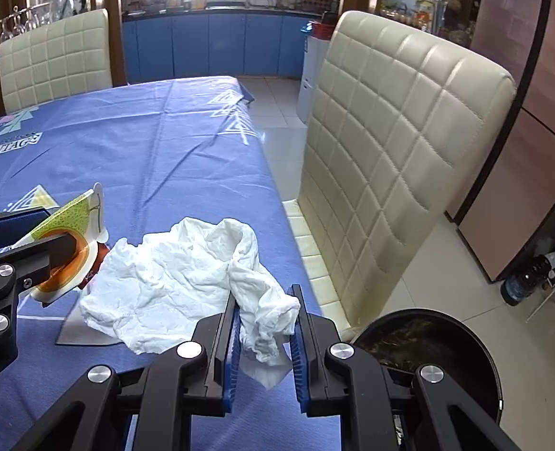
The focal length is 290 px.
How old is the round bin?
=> Can't tell from the photo
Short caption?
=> A black gripper holds a crumpled white tissue over a blue-covered table.
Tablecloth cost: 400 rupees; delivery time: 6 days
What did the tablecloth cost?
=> 400 rupees
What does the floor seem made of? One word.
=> Tile
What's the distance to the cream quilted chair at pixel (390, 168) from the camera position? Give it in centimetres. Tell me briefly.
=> It's roughly 38.3 cm from the lens.
